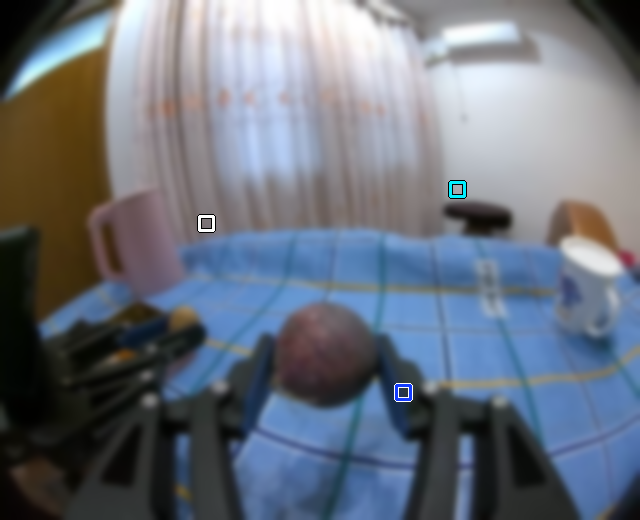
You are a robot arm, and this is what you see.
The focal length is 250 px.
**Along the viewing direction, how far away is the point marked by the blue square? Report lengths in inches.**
2.8

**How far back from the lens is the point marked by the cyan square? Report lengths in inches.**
81.7

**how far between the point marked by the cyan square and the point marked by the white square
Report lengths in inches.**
88.2

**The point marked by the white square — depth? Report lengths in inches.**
40.4

